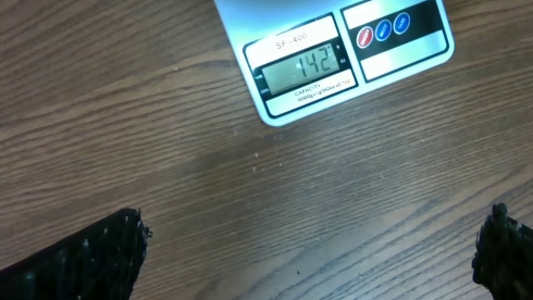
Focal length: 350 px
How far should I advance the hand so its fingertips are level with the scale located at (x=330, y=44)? 17.3 cm
